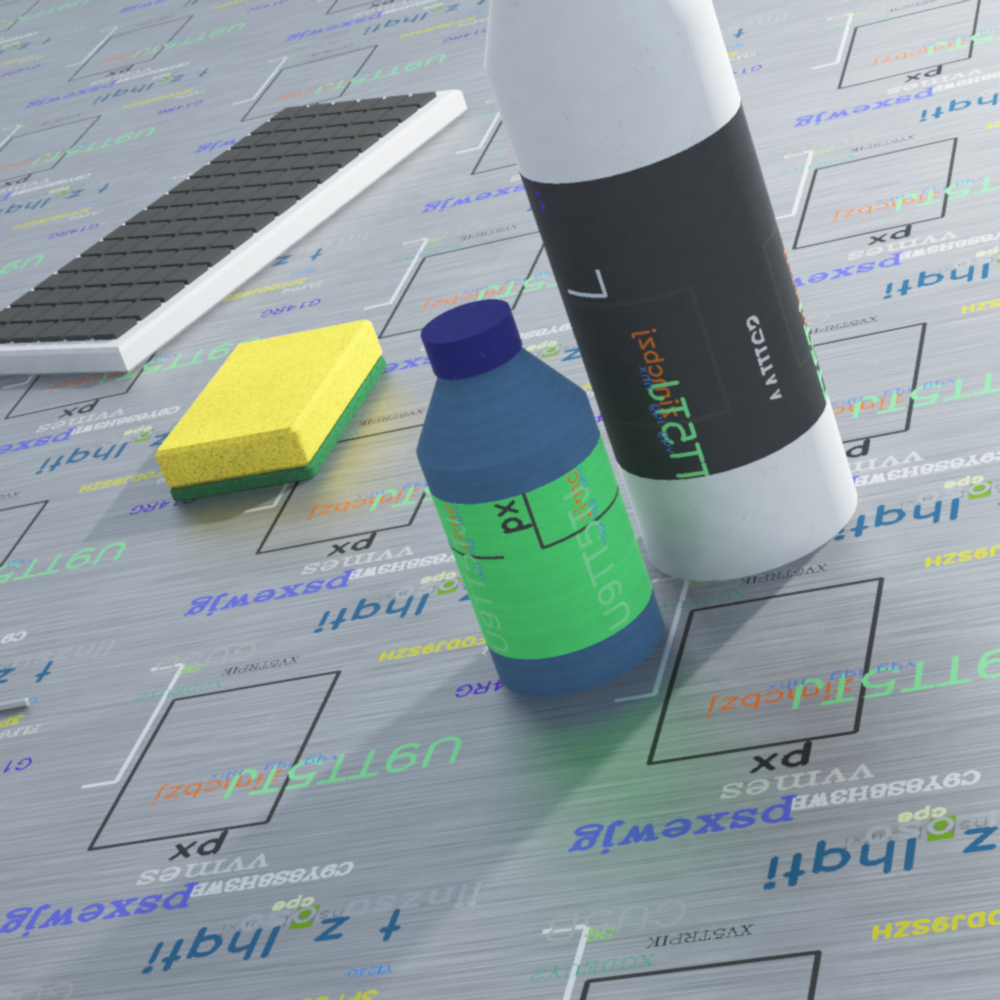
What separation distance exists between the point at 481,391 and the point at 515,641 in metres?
0.086

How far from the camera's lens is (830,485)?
2.992 ft

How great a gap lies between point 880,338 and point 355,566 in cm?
22.3

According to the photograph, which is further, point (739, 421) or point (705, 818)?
point (739, 421)

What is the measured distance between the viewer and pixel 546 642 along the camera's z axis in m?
0.869

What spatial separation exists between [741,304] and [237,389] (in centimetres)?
33.6

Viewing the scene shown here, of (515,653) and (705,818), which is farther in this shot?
(515,653)

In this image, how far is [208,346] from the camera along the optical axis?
50.48 inches

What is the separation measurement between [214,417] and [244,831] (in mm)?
301

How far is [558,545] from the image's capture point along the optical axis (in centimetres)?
85.4

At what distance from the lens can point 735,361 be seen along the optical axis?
0.878m

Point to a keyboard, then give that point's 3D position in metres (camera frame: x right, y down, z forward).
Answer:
(212,233), at (-0.148, -0.137, 1.379)

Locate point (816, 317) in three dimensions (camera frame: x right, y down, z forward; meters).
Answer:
(0.128, -0.074, 1.084)

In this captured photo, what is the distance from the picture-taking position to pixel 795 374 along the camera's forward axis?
2.930ft

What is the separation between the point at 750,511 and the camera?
35.40 inches

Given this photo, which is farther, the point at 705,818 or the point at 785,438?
the point at 785,438

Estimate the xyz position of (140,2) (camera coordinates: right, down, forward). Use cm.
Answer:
(-26.6, -36.9, 199.2)

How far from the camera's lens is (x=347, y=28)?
5.678ft
